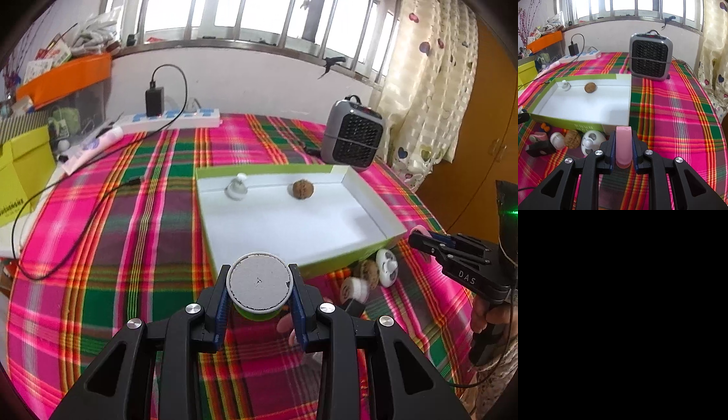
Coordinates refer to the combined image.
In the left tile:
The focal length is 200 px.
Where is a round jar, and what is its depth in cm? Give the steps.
Pixel: (258, 285)
Edges: (227, 287), (293, 279)
Size in the image = √((293 - 227)² + (287 - 279)²) = 66 px
True size ≈ 3.4 cm
Distance from the camera = focal length × true size / size in the image = 200 × 3.4 / 66 = 10.3 cm
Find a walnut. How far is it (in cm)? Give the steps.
Pixel: (302, 190)
Edges: (301, 179), (304, 199)
Size in the image = √((304 - 301)² + (199 - 179)²) = 20 px
True size ≈ 2.7 cm
Distance from the camera = focal length × true size / size in the image = 200 × 2.7 / 20 = 27.0 cm
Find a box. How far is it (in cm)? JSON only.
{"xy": [291, 226], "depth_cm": 22.8}
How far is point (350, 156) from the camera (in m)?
0.330
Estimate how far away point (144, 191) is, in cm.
22.9
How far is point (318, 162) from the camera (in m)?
0.354
